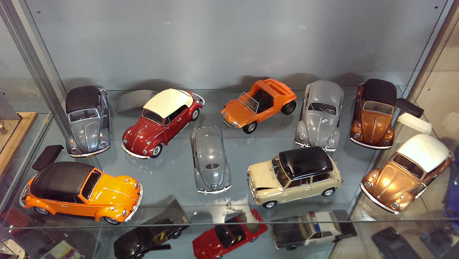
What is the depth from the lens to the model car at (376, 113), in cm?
77.1
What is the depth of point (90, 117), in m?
0.714
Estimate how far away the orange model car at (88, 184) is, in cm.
61.9
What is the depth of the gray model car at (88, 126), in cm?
75.5
